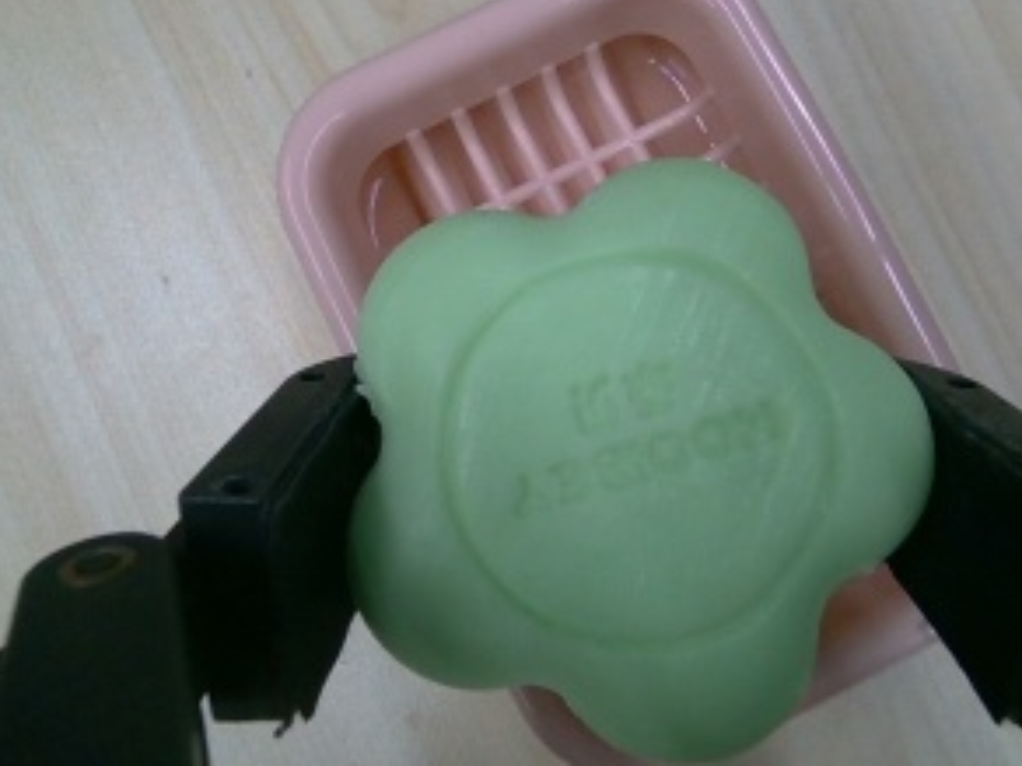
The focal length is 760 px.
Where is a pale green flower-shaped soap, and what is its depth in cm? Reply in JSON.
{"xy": [656, 466], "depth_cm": 7.0}
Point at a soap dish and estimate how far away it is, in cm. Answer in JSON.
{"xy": [617, 68], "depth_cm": 13.1}
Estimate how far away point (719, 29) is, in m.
0.124
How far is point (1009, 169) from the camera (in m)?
0.155
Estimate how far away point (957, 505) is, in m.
0.079
